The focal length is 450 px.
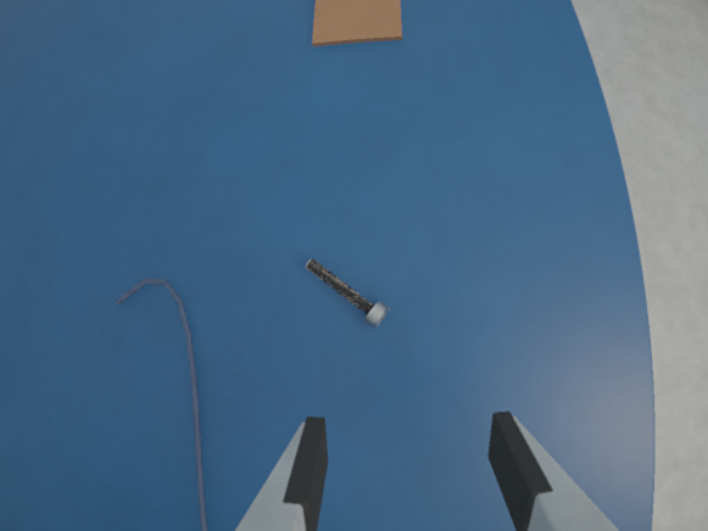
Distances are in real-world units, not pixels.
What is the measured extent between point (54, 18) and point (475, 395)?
0.535m

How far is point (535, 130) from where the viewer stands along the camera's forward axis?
262 mm

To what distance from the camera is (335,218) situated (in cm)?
27.2

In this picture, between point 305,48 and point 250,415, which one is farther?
point 305,48

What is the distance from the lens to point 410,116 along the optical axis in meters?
0.276

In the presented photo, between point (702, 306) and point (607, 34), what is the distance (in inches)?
31.35

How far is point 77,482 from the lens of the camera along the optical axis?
0.271 m

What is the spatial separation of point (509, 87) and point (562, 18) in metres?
0.082

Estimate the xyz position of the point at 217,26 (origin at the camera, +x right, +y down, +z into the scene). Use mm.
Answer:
(-113, -191, 313)

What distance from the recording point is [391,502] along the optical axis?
0.240 meters

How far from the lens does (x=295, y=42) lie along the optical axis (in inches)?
11.76

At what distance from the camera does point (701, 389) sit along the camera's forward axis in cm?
83.8

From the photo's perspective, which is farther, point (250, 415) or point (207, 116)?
point (207, 116)

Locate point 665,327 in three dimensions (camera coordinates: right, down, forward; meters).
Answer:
(0.741, 0.158, 0.880)

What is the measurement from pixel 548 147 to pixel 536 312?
10.5cm

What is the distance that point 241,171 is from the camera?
0.941 feet
